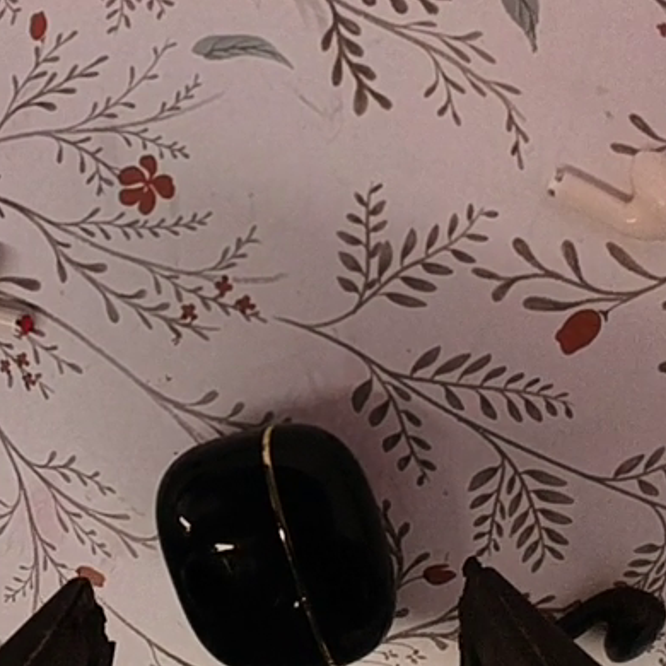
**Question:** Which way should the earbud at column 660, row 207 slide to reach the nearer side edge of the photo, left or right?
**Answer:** Right.

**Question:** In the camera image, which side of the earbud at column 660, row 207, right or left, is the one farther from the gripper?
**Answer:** Right.

